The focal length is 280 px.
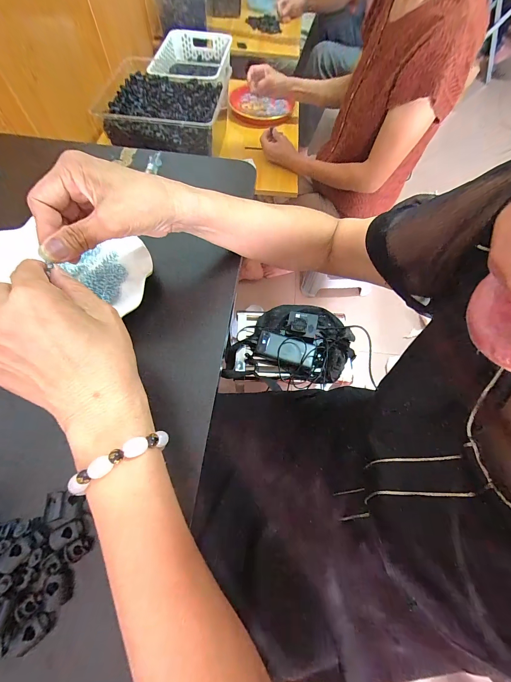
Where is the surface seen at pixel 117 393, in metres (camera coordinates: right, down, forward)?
(-0.087, 0.033, 0.177)

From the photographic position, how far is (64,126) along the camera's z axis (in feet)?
3.491

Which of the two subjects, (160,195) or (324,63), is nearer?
(160,195)

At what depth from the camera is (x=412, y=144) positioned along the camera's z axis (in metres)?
0.618

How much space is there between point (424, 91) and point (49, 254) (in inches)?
26.45

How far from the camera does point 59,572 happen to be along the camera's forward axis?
20.4cm

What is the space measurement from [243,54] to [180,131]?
2.630 ft

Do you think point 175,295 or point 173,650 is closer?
point 173,650

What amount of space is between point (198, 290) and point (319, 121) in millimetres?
1408

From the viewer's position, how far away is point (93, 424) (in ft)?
0.562

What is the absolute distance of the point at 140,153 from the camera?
1.363 ft

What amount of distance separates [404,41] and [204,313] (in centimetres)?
63.4

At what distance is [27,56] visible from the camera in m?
0.858

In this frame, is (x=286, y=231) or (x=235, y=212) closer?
(x=235, y=212)

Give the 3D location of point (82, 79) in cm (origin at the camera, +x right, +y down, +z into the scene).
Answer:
(-55.8, -84.2, 90.5)

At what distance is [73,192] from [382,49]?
27.41 inches

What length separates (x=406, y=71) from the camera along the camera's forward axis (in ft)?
1.684

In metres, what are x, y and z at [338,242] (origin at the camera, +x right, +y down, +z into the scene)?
(0.103, -0.122, 0.346)

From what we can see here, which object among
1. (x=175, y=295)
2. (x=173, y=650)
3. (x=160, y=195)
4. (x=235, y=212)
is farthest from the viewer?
(x=175, y=295)

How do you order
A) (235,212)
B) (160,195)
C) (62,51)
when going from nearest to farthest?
(160,195) < (235,212) < (62,51)

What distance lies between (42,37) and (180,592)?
1.325 metres

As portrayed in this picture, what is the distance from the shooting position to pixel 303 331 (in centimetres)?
73.3

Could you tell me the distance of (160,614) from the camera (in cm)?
14.4
